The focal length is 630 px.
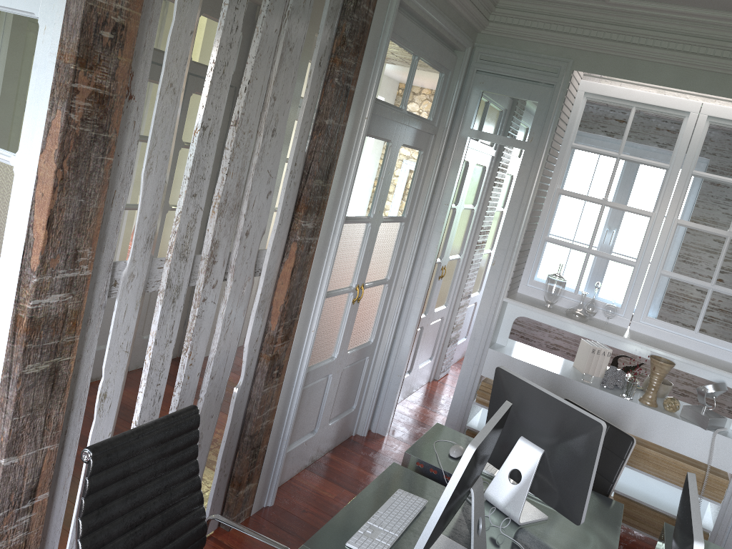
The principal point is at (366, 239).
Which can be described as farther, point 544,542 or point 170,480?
point 544,542

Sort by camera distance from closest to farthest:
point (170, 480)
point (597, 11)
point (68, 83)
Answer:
point (68, 83) < point (170, 480) < point (597, 11)

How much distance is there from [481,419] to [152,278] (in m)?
2.89

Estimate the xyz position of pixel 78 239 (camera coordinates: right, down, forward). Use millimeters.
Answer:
(-783, 2, 1727)

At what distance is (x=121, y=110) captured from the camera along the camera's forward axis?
1.73 meters

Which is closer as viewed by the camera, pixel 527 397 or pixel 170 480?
pixel 170 480

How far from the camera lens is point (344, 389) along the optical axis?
395 centimetres

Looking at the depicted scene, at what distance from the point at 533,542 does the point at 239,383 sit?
136cm

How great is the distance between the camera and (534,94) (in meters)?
3.91

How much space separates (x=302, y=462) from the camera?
145 inches

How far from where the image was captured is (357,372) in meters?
4.08

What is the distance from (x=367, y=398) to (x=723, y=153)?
271 cm

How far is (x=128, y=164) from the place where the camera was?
6.09 ft

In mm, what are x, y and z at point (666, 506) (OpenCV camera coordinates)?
(1777, 1581, 3742)

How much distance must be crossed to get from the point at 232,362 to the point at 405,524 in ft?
3.28

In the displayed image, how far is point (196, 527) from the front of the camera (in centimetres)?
198

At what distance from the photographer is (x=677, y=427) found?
11.9 feet

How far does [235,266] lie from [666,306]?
2821 mm

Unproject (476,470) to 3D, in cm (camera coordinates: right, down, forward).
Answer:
(32, 67, 184)

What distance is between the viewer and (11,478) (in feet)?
5.78

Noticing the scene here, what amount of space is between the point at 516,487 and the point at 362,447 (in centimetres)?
197

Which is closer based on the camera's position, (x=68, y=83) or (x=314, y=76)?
(x=68, y=83)

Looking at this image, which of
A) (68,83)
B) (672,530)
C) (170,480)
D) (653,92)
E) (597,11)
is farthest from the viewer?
(653,92)
